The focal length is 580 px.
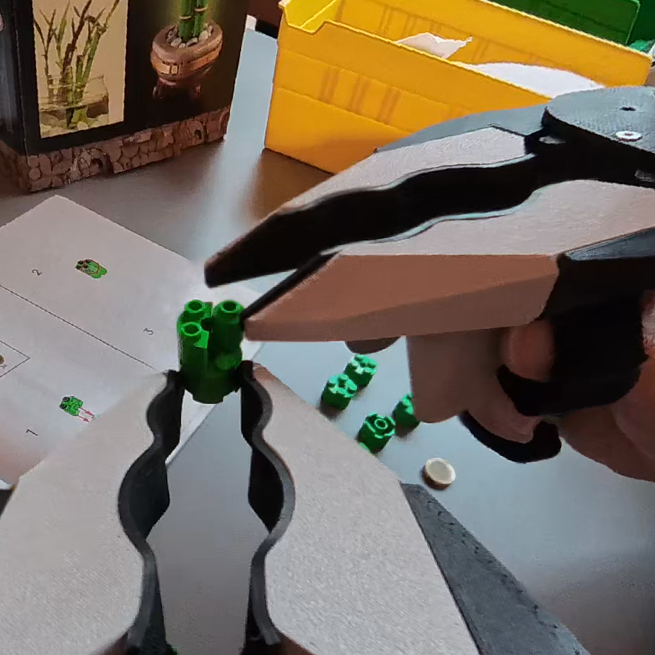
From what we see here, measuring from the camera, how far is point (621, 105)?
0.202 m

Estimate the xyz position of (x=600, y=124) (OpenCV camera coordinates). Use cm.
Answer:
(7.1, -5.1, 18.8)

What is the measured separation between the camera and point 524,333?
0.163 m

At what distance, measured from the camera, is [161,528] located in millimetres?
226

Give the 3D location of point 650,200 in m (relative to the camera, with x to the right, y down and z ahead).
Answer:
(0.070, -0.025, 0.157)

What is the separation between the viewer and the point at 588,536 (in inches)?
11.99

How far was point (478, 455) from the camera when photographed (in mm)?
324

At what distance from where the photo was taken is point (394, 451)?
30.6 centimetres

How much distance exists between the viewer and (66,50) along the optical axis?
0.348m

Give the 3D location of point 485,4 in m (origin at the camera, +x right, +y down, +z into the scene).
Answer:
(0.126, -0.272, 0.609)

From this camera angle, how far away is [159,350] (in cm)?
30.4

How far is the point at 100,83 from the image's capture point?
37.7cm

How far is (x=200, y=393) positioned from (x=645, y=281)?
0.098 m
